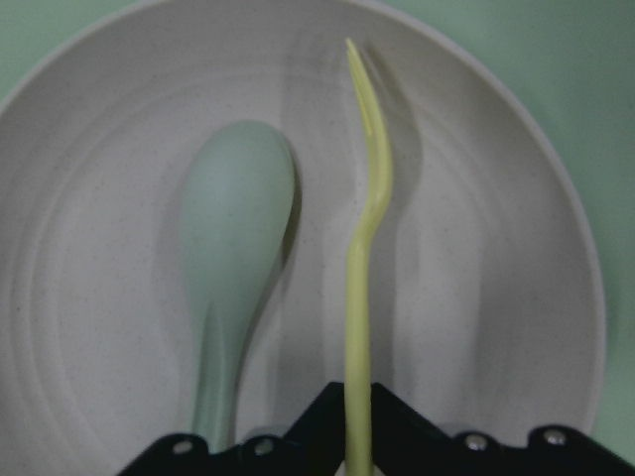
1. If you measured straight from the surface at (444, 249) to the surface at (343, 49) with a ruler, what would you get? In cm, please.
Straight line: 7.1 centimetres.
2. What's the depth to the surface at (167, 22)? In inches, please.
Roughly 5.4 inches.
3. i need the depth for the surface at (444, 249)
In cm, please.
About 15.0 centimetres from the camera.
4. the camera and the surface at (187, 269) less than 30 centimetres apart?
yes
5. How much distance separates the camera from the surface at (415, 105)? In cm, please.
Its depth is about 14.3 centimetres.
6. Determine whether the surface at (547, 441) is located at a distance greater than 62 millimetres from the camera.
yes
